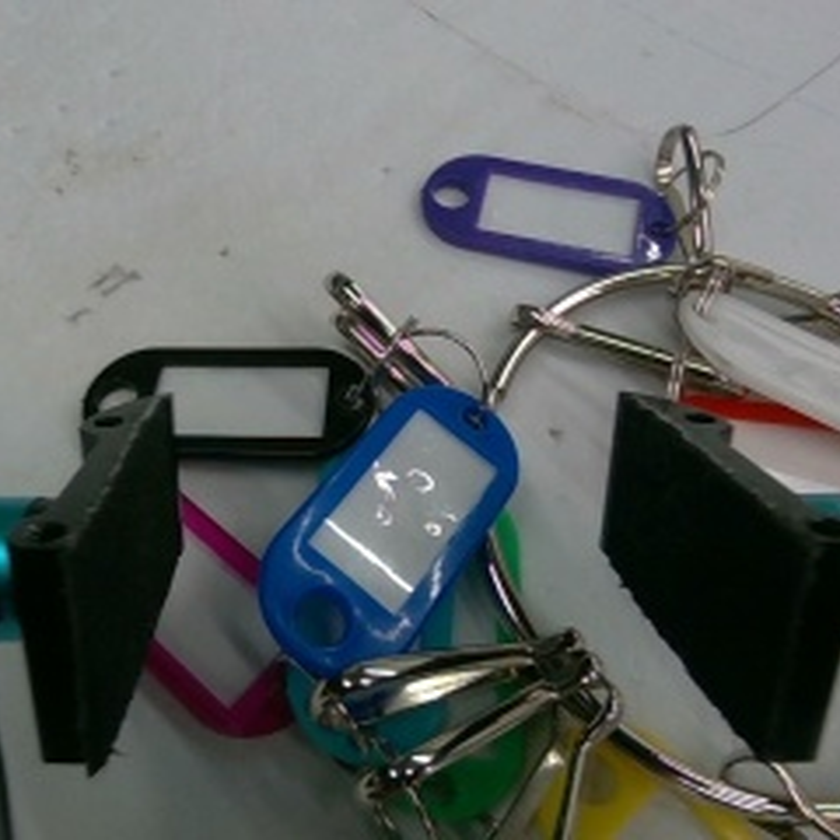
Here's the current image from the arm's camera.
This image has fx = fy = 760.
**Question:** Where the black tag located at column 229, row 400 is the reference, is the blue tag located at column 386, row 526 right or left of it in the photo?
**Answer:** right

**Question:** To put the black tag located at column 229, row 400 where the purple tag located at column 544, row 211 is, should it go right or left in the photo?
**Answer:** right

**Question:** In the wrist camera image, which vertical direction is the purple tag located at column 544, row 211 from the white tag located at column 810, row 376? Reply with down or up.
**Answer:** up

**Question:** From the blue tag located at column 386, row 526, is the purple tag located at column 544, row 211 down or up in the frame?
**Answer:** up

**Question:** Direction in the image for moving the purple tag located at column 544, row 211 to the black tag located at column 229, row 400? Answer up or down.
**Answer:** down

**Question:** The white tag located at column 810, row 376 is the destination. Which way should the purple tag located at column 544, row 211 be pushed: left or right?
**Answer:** right

